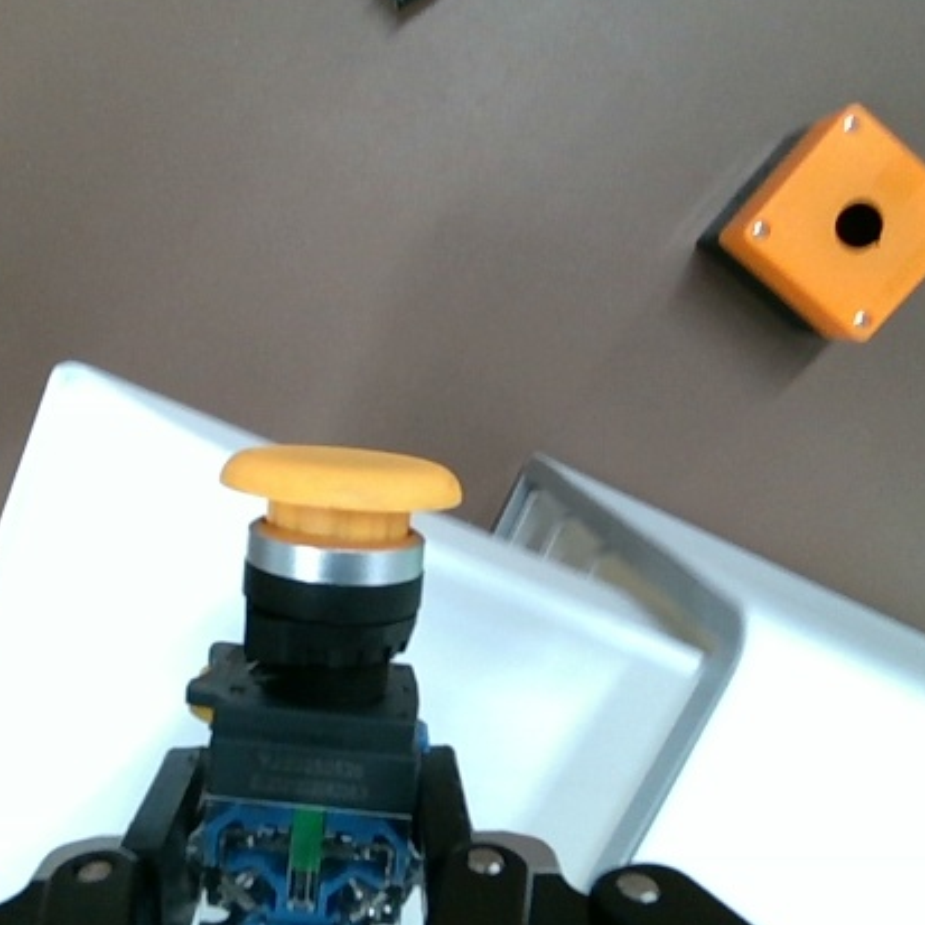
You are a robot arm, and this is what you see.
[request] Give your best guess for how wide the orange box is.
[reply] Probably around 3.4 in.
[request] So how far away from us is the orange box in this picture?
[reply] About 15.5 in from the camera.
